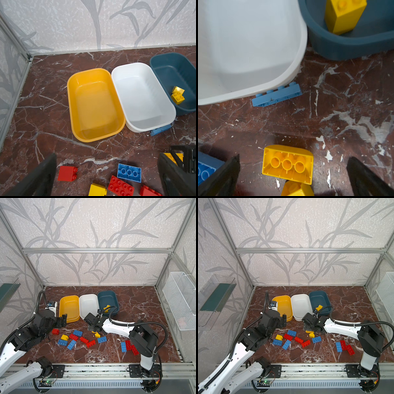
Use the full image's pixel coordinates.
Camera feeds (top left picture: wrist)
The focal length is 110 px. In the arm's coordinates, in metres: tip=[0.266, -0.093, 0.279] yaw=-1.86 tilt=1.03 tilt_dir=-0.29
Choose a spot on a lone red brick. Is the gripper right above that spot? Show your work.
Lone red brick: pixel (67, 173)
Spot straight below the gripper: (105, 168)
Gap right in the picture ≈ -0.103 m
Gap up in the picture ≈ -0.010 m
Picture right, in the arm's axes = (cos(yaw), sin(yaw)) = (cos(-1.86), sin(-1.86)) = (-0.285, -0.958)
Picture up, in the arm's axes = (-sin(yaw), cos(yaw)) = (0.958, -0.285)
Move = gap right * picture right + gap up * picture up = -0.103 * (-0.285, -0.958) + (-0.010) * (0.958, -0.285) = (0.020, 0.102) m
New position = tip + move = (0.266, -0.093) + (0.020, 0.102) = (0.286, 0.009) m
Distance to move = sqrt(0.020^2 + 0.102^2) = 0.104 m
Lined up (within 0.02 m)? 0.104 >= 0.02, so no
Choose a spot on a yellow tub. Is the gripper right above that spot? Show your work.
Yellow tub: pixel (94, 105)
Spot straight below the gripper: (105, 168)
Gap right in the picture ≈ -0.041 m
Gap up in the picture ≈ 0.194 m
Picture right, in the arm's axes = (cos(yaw), sin(yaw)) = (cos(-1.86), sin(-1.86)) = (-0.285, -0.958)
Picture up, in the arm's axes = (-sin(yaw), cos(yaw)) = (0.958, -0.285)
Move = gap right * picture right + gap up * picture up = -0.041 * (-0.285, -0.958) + 0.194 * (0.958, -0.285) = (0.198, -0.016) m
New position = tip + move = (0.266, -0.093) + (0.198, -0.016) = (0.464, -0.109) m
Distance to move = sqrt(0.198^2 + (-0.016)^2) = 0.199 m
Lined up (within 0.02 m)? 0.199 >= 0.02, so no
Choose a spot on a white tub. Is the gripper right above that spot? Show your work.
White tub: pixel (140, 96)
Spot straight below the gripper: (105, 168)
Gap right in the picture ≈ 0.139 m
Gap up in the picture ≈ 0.227 m
Picture right, in the arm's axes = (cos(yaw), sin(yaw)) = (cos(-1.86), sin(-1.86)) = (-0.285, -0.958)
Picture up, in the arm's axes = (-sin(yaw), cos(yaw)) = (0.958, -0.285)
Move = gap right * picture right + gap up * picture up = 0.139 * (-0.285, -0.958) + 0.227 * (0.958, -0.285) = (0.178, -0.198) m
New position = tip + move = (0.266, -0.093) + (0.178, -0.198) = (0.444, -0.291) m
Distance to move = sqrt(0.178^2 + (-0.198)^2) = 0.266 m
Lined up (within 0.02 m)? 0.266 >= 0.02, so no
